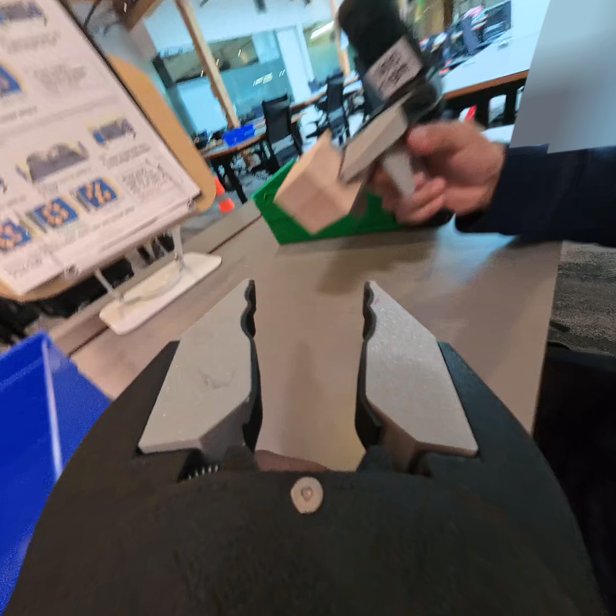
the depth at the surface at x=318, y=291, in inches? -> approx. 14.5 inches
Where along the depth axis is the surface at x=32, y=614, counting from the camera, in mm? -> approx. 41 millimeters
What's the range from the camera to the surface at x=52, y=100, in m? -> approx. 0.355 meters
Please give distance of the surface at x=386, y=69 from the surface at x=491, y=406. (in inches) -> approx. 11.6 inches
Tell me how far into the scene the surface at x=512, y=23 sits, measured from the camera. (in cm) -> approx. 243.9 centimeters
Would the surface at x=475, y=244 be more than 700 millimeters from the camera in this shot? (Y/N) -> N
